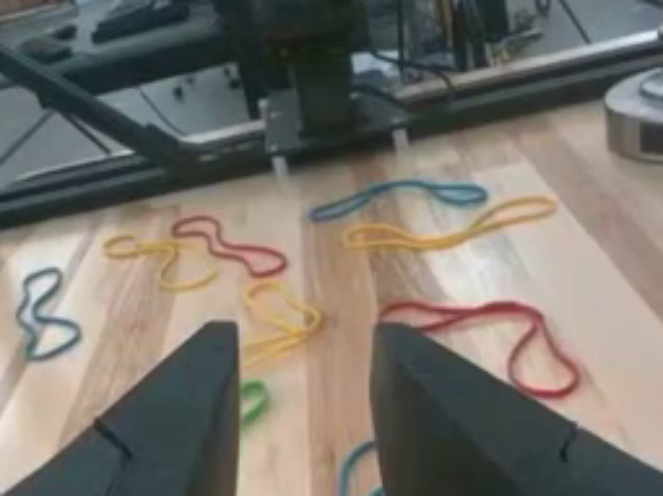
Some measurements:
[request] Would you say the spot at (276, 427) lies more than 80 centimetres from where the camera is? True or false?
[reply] False
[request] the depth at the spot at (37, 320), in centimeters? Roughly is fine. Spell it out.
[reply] Fifty-seven centimetres
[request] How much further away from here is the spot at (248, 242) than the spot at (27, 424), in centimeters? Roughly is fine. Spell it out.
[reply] Seventeen centimetres
